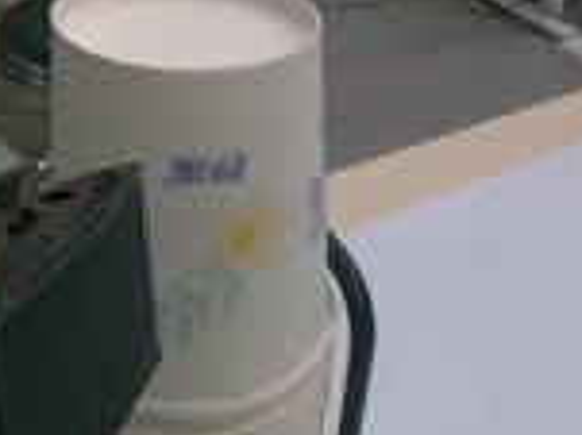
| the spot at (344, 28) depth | 2291 millimeters |
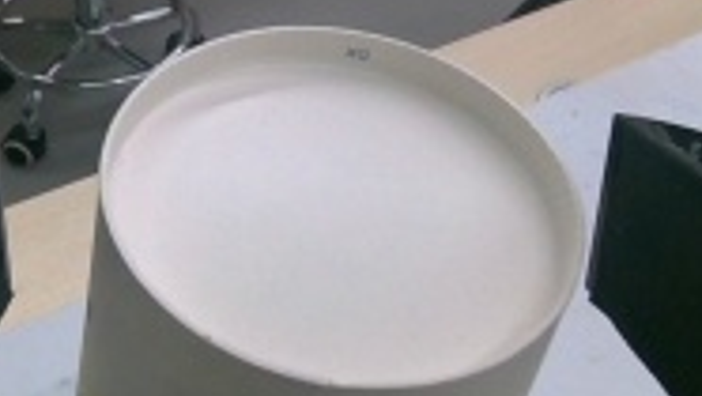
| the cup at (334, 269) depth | 86 millimeters |
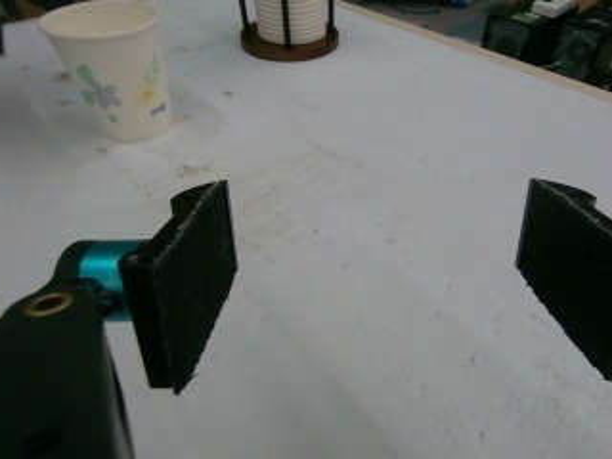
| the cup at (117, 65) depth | 282 millimeters |
